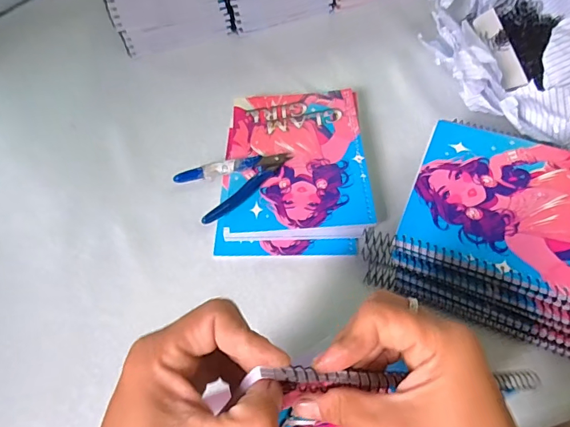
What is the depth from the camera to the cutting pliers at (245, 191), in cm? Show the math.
Edges: (203, 216), (291, 156)
True span across the view ≈ 11.3 cm
Apparent span = √((291 − 203)² + (216 − 156)²) = 107 px
Focal length ≈ 420 px
Distance from the camera = focal length × true span / apparent span = 420 × 11.3 / 107 = 44.4 cm
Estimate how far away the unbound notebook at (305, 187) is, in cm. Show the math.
Edges: (295, 94), (295, 256)
True span across the view ≈ 18.2 cm
Apparent span = 256 − 94 = 162 px
Distance from the camera = focal length × true span / apparent span = 420 × 18.2 / 162 = 47.2 cm
